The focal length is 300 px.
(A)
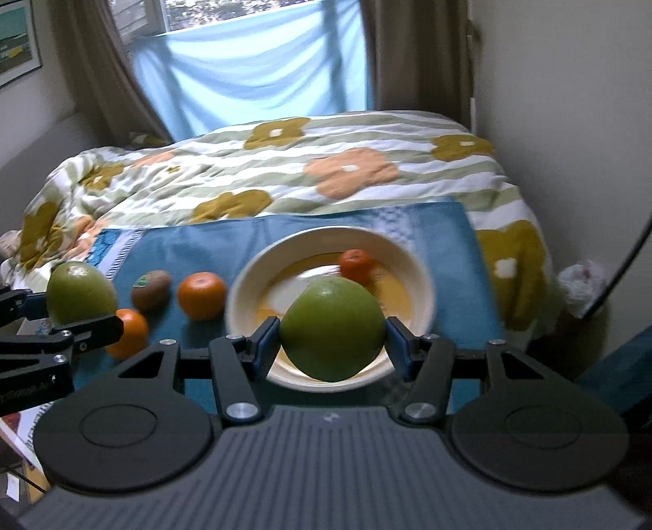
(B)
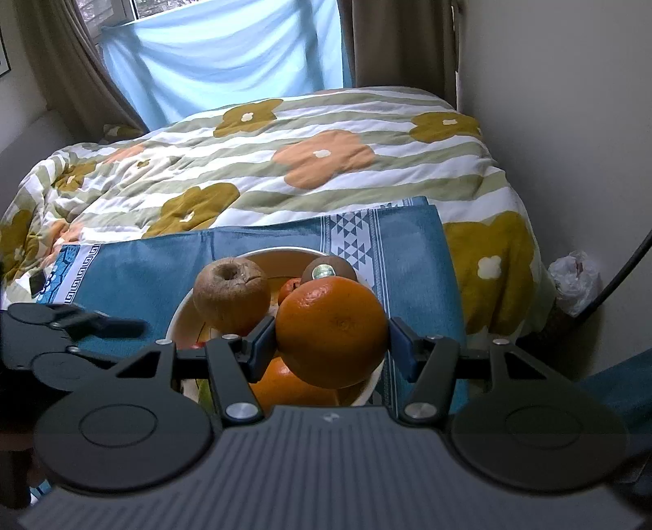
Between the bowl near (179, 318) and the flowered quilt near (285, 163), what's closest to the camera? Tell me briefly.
The bowl, by the look of it.
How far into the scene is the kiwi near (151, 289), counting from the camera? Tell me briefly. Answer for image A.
0.334 metres from the camera.
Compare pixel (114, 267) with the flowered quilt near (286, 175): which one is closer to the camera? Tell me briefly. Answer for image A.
Pixel (114, 267).
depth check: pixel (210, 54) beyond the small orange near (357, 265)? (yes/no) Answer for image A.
yes
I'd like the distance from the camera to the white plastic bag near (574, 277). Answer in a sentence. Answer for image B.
The white plastic bag near (574, 277) sits about 0.559 metres away.
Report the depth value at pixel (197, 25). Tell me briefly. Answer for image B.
Roughly 1.138 metres from the viewpoint.
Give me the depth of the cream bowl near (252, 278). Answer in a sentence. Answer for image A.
It's about 0.337 metres away.
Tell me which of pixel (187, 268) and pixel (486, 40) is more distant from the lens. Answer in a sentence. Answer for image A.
That would be pixel (486, 40).
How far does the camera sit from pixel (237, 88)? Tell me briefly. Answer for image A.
Estimated at 1.489 metres.
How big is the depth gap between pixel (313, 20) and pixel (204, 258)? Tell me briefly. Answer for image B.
0.820 metres.
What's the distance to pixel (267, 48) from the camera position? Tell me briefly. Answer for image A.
Approximately 1.343 metres.
